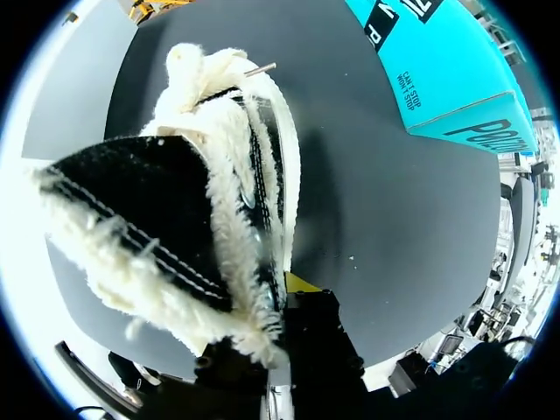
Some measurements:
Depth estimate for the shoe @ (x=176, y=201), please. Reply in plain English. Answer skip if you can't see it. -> 0.05 metres or so.
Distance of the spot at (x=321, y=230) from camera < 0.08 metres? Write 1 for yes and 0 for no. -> 0
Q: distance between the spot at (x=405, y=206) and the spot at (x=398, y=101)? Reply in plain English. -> About 0.13 metres apart.
